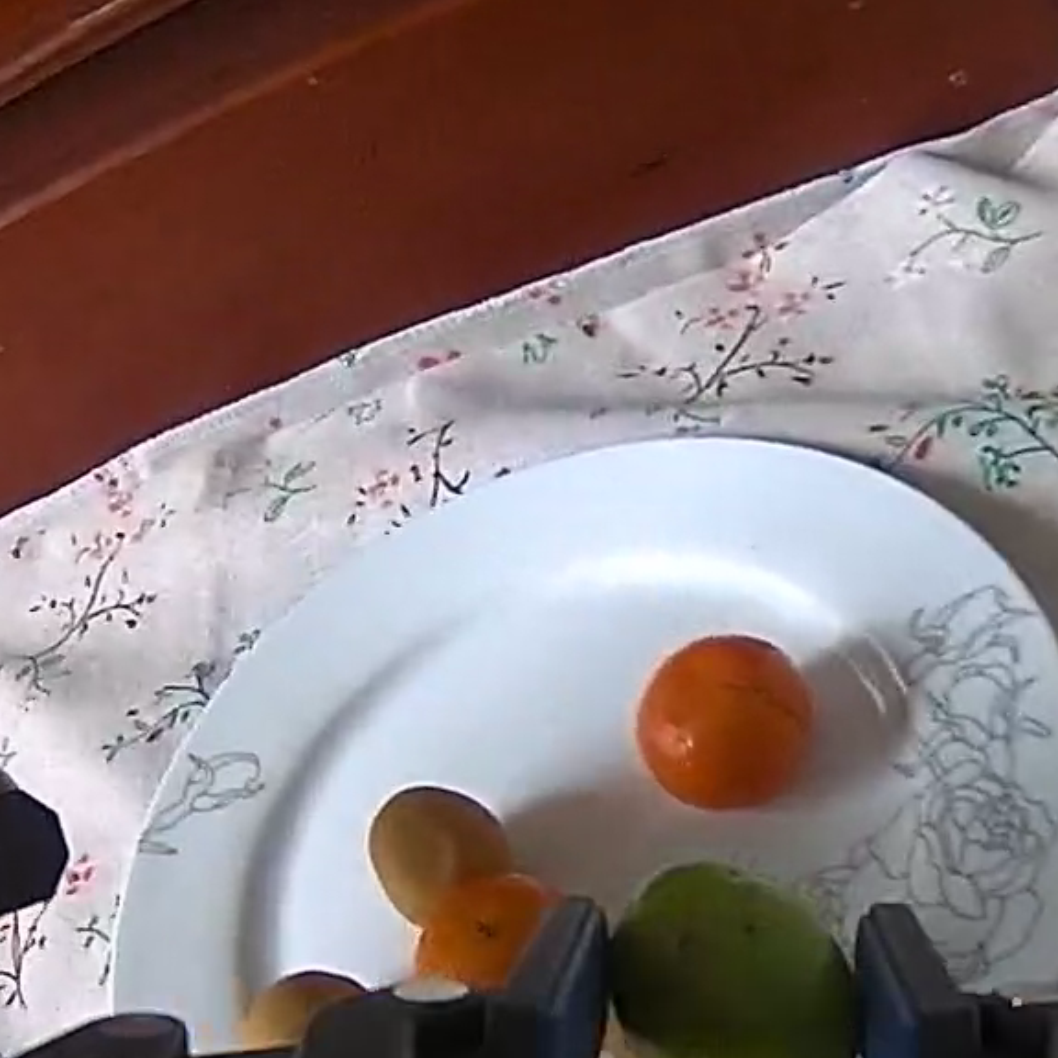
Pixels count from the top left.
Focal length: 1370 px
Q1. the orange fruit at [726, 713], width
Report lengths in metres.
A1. around 0.032 m

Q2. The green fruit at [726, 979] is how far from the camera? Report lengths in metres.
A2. around 0.134 m

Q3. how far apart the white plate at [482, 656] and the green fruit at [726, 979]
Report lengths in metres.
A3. around 0.181 m

